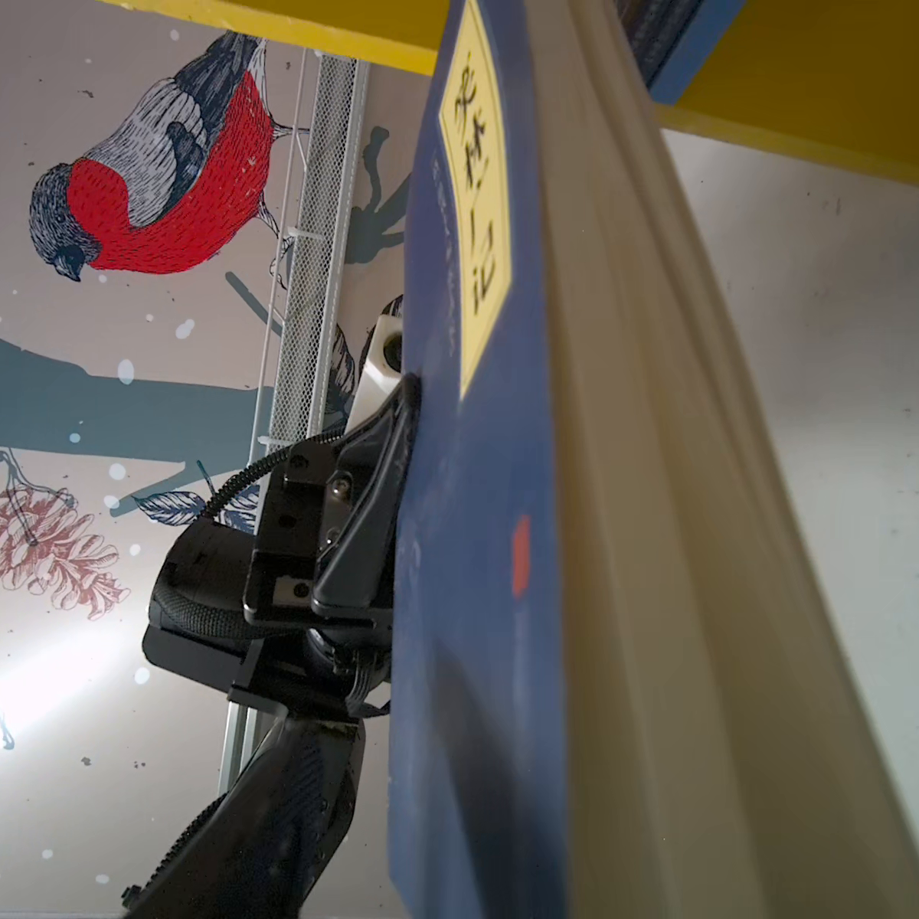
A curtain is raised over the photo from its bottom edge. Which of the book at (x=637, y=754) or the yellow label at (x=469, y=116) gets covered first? the book
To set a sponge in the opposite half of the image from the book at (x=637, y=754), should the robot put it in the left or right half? left
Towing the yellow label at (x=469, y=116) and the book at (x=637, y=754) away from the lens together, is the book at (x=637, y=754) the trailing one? yes
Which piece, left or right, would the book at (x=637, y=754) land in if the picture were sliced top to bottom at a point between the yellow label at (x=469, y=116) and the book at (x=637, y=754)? right
